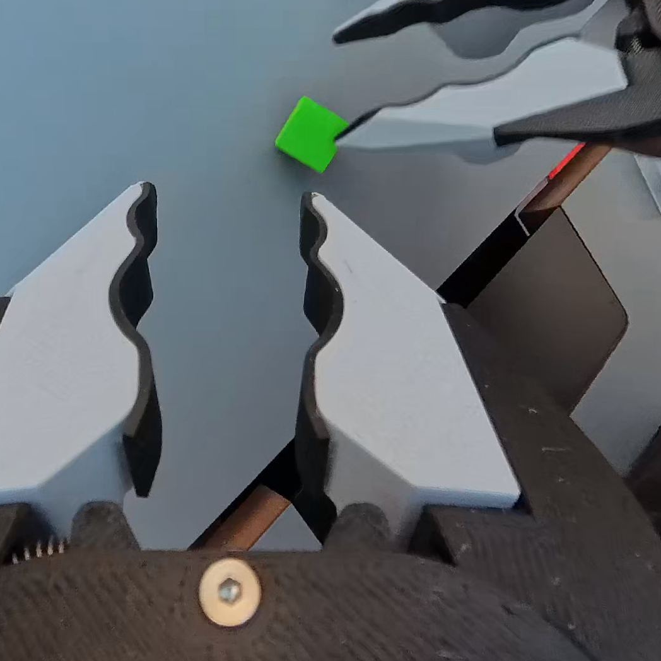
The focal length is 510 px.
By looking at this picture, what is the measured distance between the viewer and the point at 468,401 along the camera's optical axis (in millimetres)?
83

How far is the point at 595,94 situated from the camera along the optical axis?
0.578 ft

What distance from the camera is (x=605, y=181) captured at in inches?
15.09

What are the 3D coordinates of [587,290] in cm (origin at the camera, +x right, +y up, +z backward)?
(16.0, 3.1, -36.6)

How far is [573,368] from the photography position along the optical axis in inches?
13.93

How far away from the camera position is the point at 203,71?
0.221 m

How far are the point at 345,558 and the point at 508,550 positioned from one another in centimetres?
2.0

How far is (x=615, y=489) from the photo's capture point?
0.247 feet

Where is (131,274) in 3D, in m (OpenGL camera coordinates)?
(-0.040, 0.011, -0.096)

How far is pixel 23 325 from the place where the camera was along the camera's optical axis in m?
0.080

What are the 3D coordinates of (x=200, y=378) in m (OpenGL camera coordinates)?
(-0.059, -0.020, -0.221)

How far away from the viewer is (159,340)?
21.1cm

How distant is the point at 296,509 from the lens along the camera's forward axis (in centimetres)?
24.7
